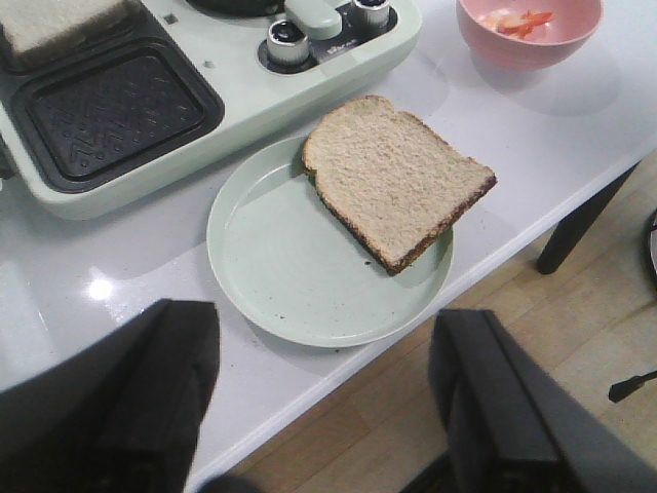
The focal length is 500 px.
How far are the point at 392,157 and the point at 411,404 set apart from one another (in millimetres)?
817

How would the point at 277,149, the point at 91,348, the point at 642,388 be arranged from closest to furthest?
the point at 91,348 < the point at 277,149 < the point at 642,388

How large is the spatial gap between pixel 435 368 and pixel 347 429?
3.365 feet

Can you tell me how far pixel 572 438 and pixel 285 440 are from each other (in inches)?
41.69

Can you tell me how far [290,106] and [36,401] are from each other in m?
0.35

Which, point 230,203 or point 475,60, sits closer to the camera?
point 230,203

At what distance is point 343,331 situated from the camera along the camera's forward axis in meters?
0.35

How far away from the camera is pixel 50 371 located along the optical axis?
0.08m

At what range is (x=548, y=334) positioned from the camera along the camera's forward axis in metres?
1.17

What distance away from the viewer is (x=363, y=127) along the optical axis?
1.375ft

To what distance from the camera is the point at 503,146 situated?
45.4 centimetres

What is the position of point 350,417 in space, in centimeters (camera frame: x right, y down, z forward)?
(4.5, 40.9, 106.6)

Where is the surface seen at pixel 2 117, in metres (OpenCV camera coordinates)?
(-0.240, -0.078, 0.372)

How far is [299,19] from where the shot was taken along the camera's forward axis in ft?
1.25

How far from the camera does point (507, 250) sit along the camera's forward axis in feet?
1.32

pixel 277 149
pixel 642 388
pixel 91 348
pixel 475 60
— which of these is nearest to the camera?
pixel 91 348

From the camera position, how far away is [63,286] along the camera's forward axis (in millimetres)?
372

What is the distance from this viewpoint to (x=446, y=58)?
510 millimetres

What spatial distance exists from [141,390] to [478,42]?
0.46 metres

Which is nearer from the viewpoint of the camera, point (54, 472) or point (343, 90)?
point (54, 472)

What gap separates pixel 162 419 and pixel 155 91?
0.36 m

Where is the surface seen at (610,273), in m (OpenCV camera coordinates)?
(0.691, 0.123, 1.248)

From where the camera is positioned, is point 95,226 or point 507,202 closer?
point 95,226
